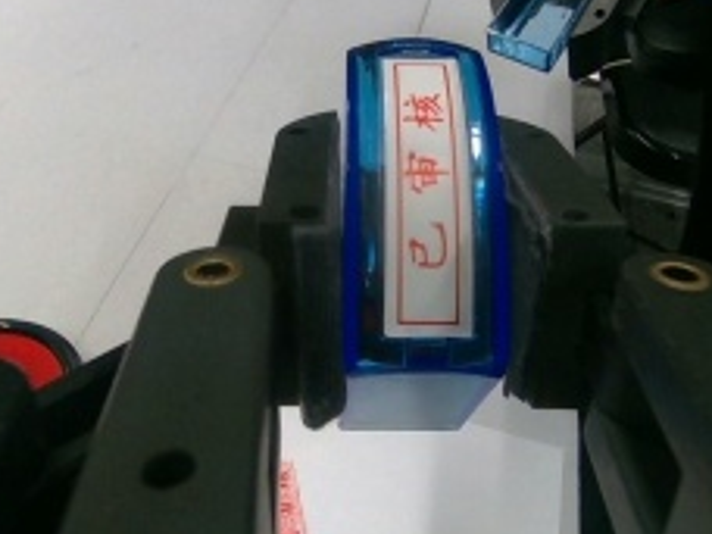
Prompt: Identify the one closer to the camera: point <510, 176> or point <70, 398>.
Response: It looks like point <70, 398> is nearer.

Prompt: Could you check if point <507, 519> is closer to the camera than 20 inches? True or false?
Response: True

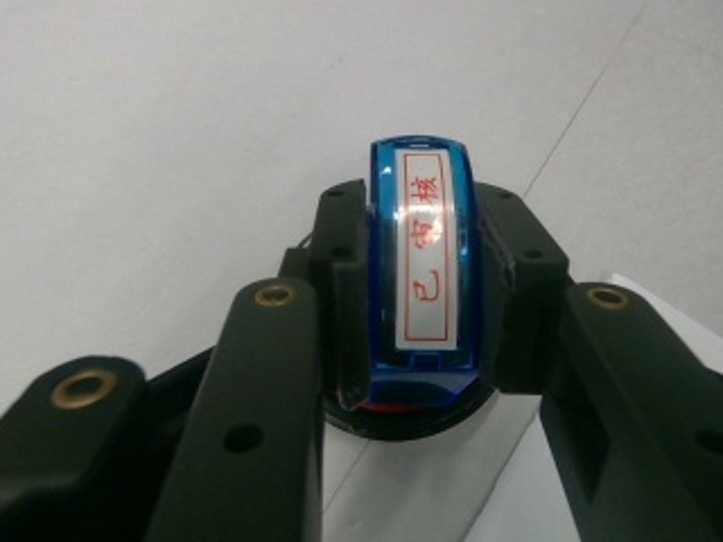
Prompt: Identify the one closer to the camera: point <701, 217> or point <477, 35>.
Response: It looks like point <701, 217> is nearer.

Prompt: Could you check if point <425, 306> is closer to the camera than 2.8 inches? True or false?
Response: False

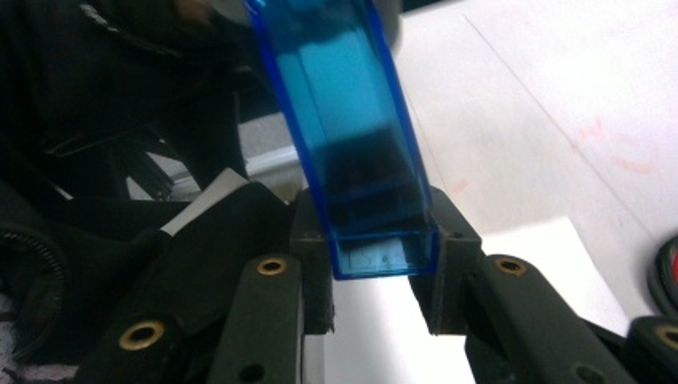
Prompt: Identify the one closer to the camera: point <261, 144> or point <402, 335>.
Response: It looks like point <402, 335> is nearer.

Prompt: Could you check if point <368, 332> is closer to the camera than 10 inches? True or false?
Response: True

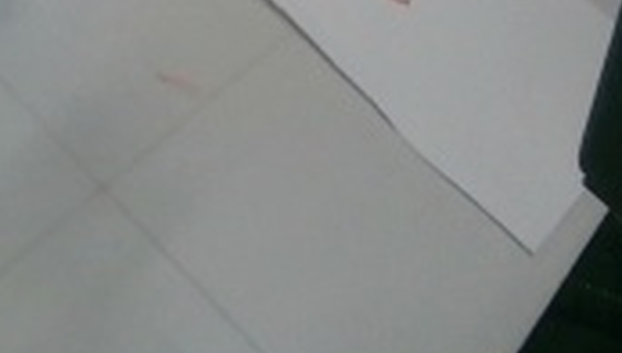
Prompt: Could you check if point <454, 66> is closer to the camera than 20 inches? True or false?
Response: True

